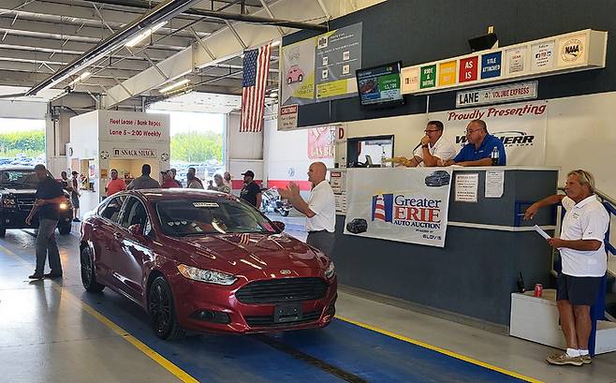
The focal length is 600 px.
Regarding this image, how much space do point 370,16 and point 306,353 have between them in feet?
19.7

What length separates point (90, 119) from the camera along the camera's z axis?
1894 cm

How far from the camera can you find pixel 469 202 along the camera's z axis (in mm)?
6875

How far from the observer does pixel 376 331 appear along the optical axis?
6.57m

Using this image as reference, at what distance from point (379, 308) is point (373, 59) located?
406cm

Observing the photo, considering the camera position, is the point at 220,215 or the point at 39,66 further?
the point at 39,66

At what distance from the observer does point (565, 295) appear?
18.1 ft

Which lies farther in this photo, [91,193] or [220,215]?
[91,193]

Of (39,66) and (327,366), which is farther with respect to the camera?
(39,66)

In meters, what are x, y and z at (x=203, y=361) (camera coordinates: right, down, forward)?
(-0.92, 1.50, 5.33)

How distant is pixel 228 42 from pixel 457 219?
9.72m

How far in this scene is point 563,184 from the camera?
686 centimetres

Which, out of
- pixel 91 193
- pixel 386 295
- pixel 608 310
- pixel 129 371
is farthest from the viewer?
pixel 91 193

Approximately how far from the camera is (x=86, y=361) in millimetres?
5262

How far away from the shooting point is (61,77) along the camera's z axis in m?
15.9

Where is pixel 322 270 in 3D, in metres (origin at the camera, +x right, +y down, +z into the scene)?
(0.14, 0.77, 5.90)

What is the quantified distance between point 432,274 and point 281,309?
2532 mm

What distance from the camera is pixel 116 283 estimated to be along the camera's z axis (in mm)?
7109

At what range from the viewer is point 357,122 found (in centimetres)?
1005

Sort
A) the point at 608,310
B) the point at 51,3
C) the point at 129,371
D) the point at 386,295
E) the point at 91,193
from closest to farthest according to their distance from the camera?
the point at 129,371 < the point at 608,310 < the point at 386,295 < the point at 51,3 < the point at 91,193

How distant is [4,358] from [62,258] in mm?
6221

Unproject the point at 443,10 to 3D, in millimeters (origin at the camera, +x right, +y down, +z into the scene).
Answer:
(1873, -2502, 8375)

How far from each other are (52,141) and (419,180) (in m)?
23.7
